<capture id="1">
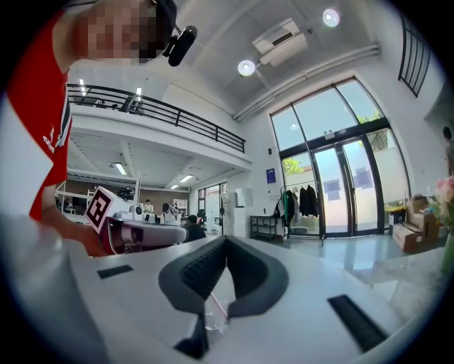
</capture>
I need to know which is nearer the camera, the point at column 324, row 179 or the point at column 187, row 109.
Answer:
The point at column 324, row 179.
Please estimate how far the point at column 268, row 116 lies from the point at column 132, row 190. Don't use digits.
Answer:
Fifteen feet.
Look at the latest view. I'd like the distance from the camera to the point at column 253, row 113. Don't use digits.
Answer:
Thirteen feet.
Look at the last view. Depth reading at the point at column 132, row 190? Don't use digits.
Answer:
Six feet.
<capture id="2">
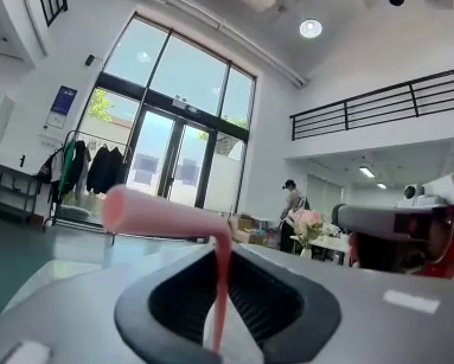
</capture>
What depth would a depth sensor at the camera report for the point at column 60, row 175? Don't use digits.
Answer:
Six feet.
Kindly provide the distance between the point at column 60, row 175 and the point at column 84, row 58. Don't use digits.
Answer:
Six feet.
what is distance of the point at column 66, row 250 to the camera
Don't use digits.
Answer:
Five feet.
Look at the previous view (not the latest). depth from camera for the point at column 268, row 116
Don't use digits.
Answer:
Eleven feet.
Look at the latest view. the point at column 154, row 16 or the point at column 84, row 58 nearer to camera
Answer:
The point at column 84, row 58.
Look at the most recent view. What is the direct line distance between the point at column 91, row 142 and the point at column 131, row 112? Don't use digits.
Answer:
Three feet.
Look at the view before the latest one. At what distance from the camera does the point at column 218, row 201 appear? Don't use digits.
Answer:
Sixteen feet.
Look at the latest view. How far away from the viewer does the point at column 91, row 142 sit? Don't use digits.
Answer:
Eight feet.
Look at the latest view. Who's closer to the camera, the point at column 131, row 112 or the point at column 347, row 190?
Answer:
The point at column 131, row 112.
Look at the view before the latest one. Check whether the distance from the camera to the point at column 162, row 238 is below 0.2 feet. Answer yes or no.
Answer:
No.
